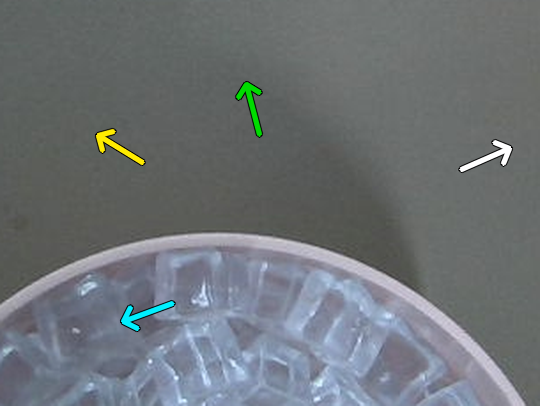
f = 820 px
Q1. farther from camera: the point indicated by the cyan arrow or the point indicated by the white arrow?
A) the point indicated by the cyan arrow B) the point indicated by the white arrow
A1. B) the point indicated by the white arrow

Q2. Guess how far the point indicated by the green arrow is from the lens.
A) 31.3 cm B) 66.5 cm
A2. A) 31.3 cm

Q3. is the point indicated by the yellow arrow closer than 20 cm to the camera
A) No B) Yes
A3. A) No

